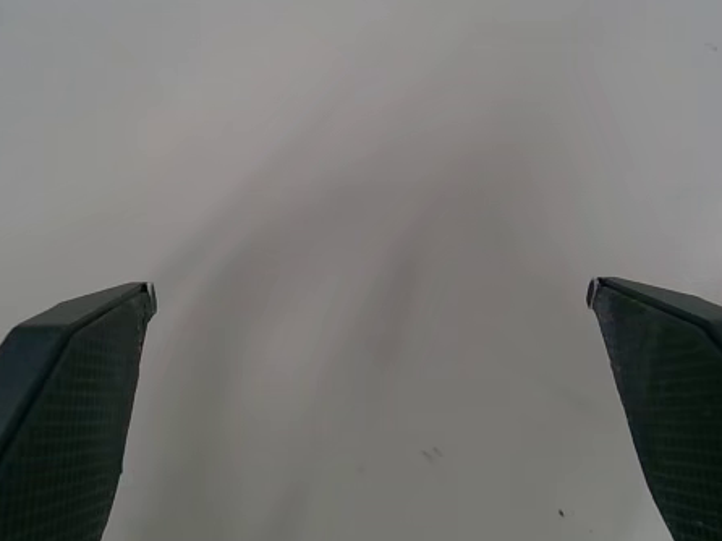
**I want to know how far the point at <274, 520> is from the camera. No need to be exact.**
approximately 123 millimetres

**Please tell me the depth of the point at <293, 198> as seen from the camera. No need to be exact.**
approximately 174 millimetres

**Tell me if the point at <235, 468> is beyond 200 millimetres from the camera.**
nope

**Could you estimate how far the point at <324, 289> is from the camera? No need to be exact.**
approximately 159 millimetres

